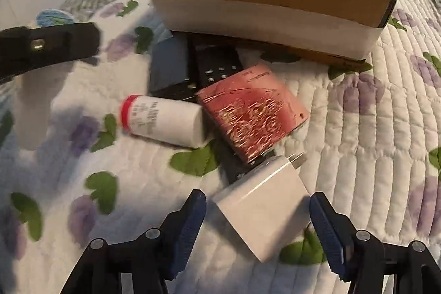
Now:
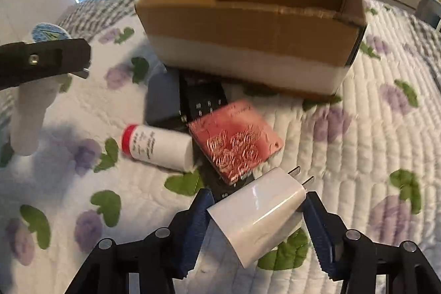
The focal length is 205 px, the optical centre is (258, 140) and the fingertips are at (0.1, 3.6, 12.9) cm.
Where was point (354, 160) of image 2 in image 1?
[390, 134]
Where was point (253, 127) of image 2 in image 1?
[274, 95]
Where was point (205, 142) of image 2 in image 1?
[218, 113]
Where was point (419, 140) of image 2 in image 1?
out of view
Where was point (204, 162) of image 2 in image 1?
[217, 136]
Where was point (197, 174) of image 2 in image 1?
[208, 150]
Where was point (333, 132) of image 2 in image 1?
[365, 101]
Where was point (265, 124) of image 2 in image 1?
[287, 92]
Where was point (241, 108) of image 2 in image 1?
[259, 73]
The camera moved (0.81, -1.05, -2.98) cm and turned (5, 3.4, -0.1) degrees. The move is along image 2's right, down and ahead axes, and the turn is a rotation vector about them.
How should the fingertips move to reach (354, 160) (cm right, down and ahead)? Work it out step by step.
Match in image 1: (390, 134)
Lens distortion: too large to triangulate
Estimated depth: about 17.4 cm
Right of the camera: about 8.9 cm
Down from the camera: about 1.8 cm
Offset = (right, down, depth) - fingertips = (8.9, 1.8, 17.4) - (0.1, 3.6, 12.9) = (8.8, -1.8, 4.5) cm
Is that point where the fingertips would close? no
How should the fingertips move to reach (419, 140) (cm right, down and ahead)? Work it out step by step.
Match in image 1: out of view, so can't triangulate
Estimated depth: about 16.4 cm
Right of the camera: about 16.8 cm
Down from the camera: about -0.1 cm
Offset = (right, down, depth) - fingertips = (16.8, -0.1, 16.4) - (0.1, 3.6, 12.9) = (16.7, -3.7, 3.5) cm
Is that point where the fingertips would close? no
